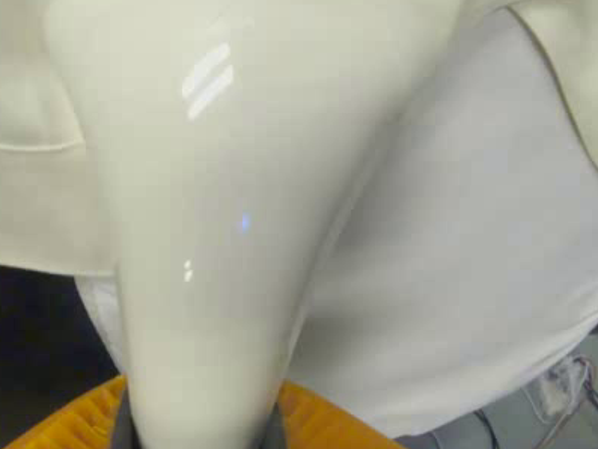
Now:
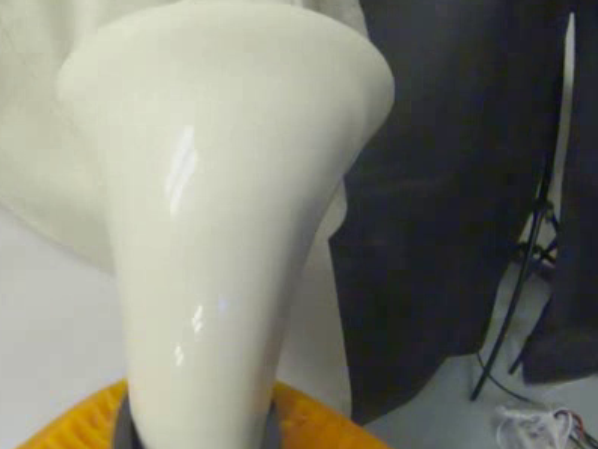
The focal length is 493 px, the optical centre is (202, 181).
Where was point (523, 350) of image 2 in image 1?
hidden
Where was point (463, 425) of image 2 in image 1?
hidden
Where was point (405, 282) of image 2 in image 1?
hidden
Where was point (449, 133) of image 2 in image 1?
hidden
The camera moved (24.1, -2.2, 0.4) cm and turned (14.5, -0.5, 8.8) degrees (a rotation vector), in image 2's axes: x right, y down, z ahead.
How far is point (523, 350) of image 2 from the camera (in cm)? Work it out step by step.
Match in image 1: hidden, so can't triangulate
Depth by eye ≈ 104.7 cm
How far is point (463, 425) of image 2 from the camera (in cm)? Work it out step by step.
Match in image 1: hidden, so can't triangulate
Depth by eye ≈ 104.5 cm
